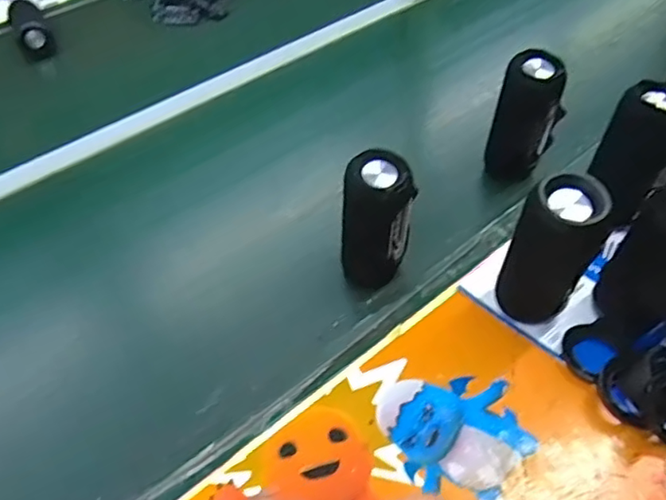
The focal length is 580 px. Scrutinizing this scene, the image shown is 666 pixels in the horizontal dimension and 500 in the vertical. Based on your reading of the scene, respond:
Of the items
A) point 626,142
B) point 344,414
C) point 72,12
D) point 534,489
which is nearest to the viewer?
point 534,489

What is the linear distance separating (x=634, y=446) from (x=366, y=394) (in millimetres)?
226

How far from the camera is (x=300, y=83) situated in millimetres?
997

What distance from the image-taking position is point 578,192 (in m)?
0.480

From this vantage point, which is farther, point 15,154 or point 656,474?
point 15,154

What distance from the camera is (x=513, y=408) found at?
513 millimetres

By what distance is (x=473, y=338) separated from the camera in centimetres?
56.1

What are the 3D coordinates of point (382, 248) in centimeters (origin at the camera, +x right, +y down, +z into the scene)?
(5.0, -0.1, 58.6)

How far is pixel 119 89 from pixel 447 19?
2.527 ft

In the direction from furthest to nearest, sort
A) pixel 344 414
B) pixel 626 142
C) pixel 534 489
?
pixel 626 142 > pixel 344 414 > pixel 534 489

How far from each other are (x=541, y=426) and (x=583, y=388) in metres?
0.056

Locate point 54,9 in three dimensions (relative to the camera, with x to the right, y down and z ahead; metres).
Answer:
(-0.590, -0.510, 1.198)

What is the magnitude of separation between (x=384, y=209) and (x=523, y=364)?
190mm

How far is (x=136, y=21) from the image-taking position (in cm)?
132.1

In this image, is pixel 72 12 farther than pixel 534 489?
Yes

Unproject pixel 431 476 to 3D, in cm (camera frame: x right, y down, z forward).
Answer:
(8.0, 18.4, 47.4)

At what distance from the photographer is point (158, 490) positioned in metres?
0.470

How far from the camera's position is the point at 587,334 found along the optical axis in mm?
558

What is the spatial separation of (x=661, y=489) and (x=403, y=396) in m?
0.210

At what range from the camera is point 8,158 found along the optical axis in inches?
48.37

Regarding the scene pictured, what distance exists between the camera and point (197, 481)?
47.6 cm

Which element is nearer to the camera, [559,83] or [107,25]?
[559,83]

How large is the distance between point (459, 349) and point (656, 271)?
0.627 feet
